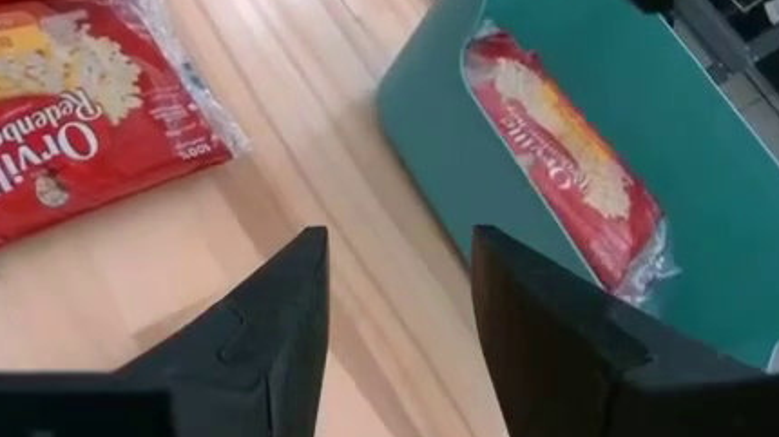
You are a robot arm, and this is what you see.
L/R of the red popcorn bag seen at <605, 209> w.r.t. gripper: right
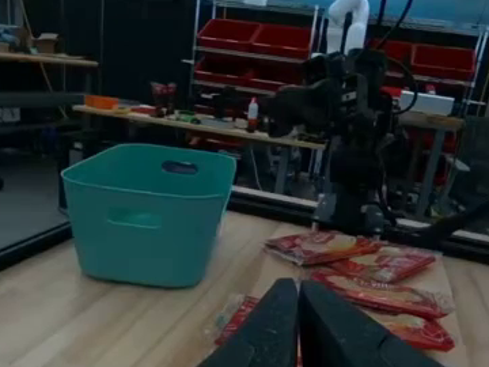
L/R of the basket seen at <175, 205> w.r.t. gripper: left
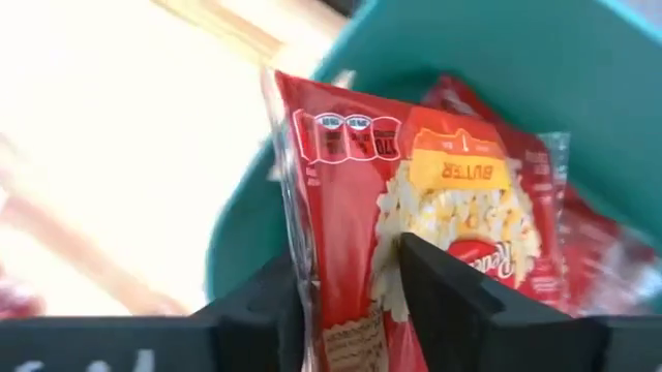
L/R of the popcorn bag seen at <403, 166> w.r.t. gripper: right
